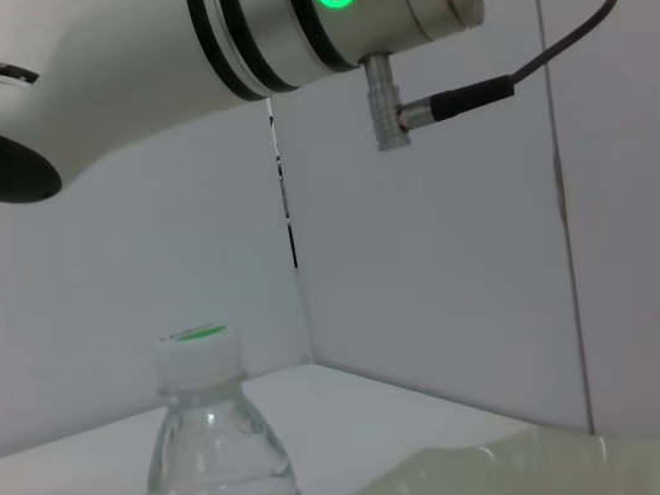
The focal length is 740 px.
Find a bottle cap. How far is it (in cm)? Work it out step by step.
Position in the image: (196, 358)
Endpoints: (157, 369), (240, 347)
Size in pixels = √((240 - 157)² + (369 - 347)²) = 86 px
True size ≈ 2.9 cm
Depth = focal length · true size / size in pixels = 740 · 2.9 / 86 = 25.0 cm
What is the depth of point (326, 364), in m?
0.895
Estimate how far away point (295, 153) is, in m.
0.860
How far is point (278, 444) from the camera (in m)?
0.262
